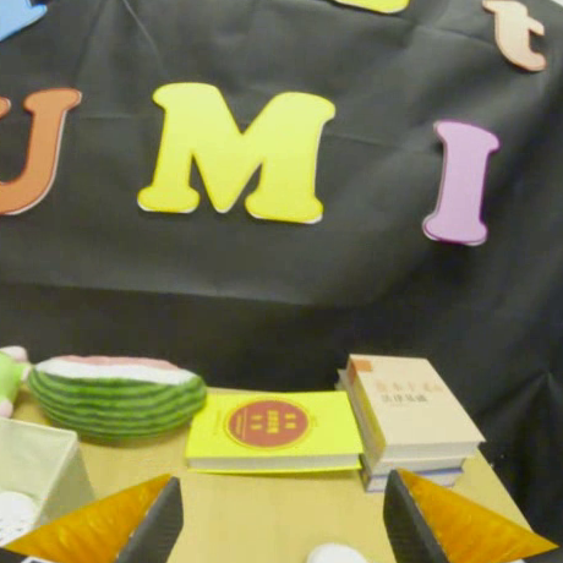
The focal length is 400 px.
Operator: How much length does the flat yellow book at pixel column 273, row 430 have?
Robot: About 26.7 centimeters
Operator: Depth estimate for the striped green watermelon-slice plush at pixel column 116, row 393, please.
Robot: About 52.6 centimeters
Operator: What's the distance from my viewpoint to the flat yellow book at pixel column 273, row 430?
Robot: About 60.0 centimeters
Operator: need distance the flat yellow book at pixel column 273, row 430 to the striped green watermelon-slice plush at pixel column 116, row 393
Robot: About 24.9 centimeters
